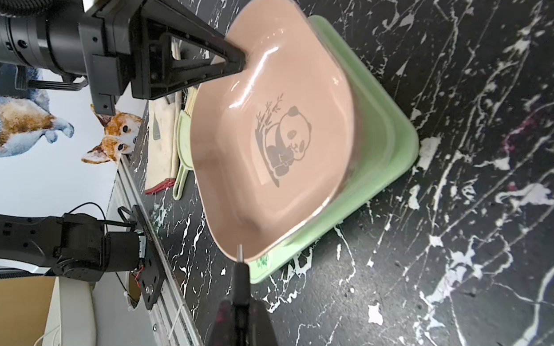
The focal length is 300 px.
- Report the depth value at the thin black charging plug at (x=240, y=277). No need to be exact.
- about 0.10 m
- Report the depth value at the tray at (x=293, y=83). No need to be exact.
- about 0.21 m
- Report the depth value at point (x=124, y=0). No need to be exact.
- about 0.17 m
